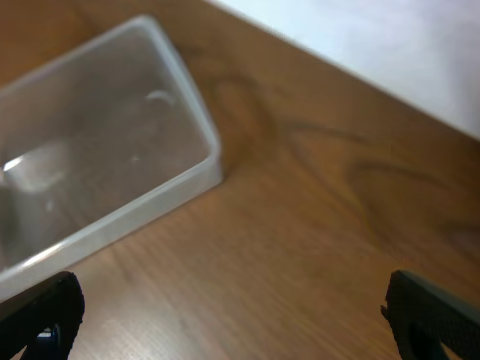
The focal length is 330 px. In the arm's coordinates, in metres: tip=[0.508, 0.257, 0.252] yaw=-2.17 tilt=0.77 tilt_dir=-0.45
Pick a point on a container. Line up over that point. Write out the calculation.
Container: at (74, 155)
Where the gripper would land: (263, 292)
Offset right in the picture: about -0.236 m
Offset up in the picture: about 0.162 m
Picture right, in the arm's axes = (cos(yaw), sin(yaw)) = (cos(-2.17), sin(-2.17)) = (-0.564, -0.826)
Picture up, in the arm's axes = (-sin(yaw), cos(yaw)) = (0.826, -0.564)
Move = offset right * picture right + offset up * picture up = -0.236 * (-0.564, -0.826) + 0.162 * (0.826, -0.564) = (0.267, 0.104) m
Target = tip + move = (0.508, 0.257) + (0.267, 0.104) = (0.775, 0.361) m
Distance to move = sqrt(0.267^2 + 0.104^2) = 0.287 m
Lined up before moving (within 0.02 m)? 0.287 >= 0.02, so no
